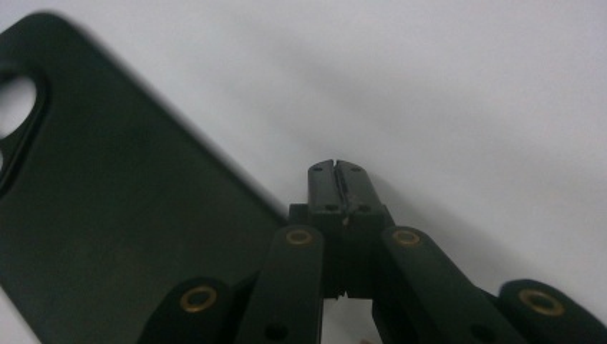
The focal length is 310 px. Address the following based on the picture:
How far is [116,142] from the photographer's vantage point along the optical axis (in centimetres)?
10.2

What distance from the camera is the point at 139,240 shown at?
93 mm

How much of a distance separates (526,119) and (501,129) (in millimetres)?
11

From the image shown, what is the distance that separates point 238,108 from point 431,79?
7.7cm

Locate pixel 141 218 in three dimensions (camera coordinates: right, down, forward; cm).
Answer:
(-4.9, 1.4, 9.5)

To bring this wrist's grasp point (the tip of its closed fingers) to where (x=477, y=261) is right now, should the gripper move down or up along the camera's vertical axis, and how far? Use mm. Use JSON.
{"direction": "down", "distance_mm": 23}

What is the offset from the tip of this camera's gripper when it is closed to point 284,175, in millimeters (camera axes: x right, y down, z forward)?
(-16, -5, 0)

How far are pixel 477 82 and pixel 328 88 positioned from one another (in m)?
0.06

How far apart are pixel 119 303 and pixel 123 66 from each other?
0.306 feet

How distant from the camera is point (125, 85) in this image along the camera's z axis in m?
0.12

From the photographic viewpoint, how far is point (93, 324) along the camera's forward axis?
87 millimetres

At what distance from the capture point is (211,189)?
0.11 metres

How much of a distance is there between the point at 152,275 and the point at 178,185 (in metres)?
0.03

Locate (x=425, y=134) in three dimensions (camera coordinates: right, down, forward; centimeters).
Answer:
(4.6, -1.4, 11.6)

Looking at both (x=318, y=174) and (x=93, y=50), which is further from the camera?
(x=93, y=50)

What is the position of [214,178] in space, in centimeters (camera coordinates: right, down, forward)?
(-3.2, 0.3, 11.1)

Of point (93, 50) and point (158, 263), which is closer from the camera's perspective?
point (158, 263)

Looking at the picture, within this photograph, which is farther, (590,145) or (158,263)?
(590,145)

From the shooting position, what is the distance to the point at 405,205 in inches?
4.23

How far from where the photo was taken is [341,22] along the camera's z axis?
133 millimetres

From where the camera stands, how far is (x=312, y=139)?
11.6 cm

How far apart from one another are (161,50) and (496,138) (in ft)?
0.45

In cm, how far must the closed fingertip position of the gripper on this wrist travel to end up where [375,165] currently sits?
1.9

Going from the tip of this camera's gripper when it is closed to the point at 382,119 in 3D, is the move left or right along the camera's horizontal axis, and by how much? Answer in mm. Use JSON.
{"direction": "right", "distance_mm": 22}

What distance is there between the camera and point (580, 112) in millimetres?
116
